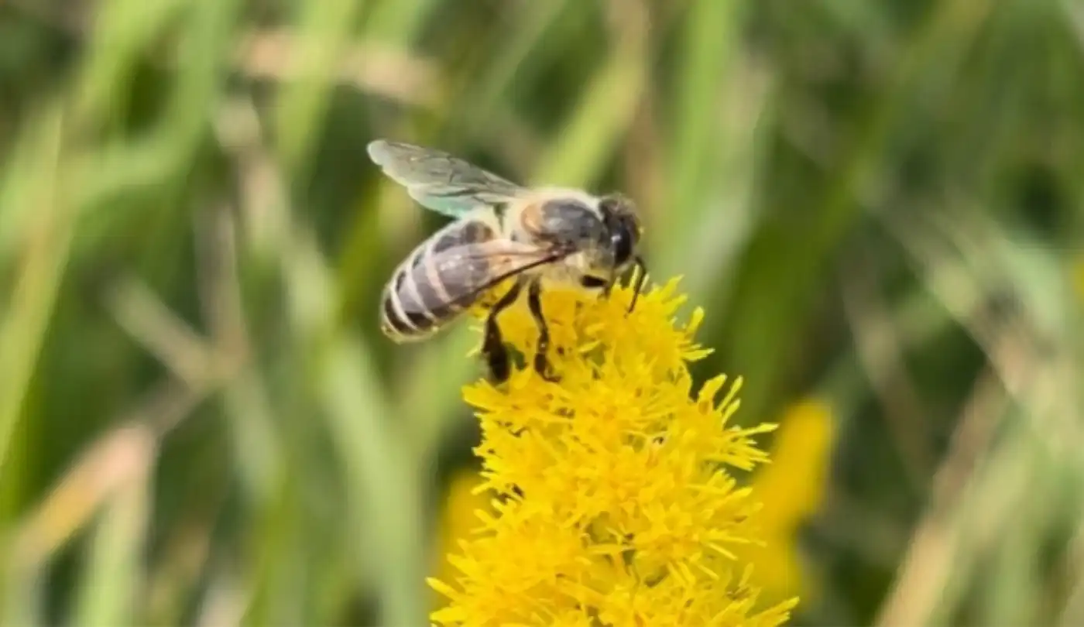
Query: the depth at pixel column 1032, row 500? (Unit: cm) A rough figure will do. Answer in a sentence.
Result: The distance from the camera to pixel column 1032, row 500 is 14 cm.
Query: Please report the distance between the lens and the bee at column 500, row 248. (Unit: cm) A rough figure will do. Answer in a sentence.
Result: The bee at column 500, row 248 sits 9 cm from the camera.
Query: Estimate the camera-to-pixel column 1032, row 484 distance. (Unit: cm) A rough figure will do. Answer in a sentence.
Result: Pixel column 1032, row 484 has a depth from the camera of 14 cm.
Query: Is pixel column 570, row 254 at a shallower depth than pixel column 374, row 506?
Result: yes
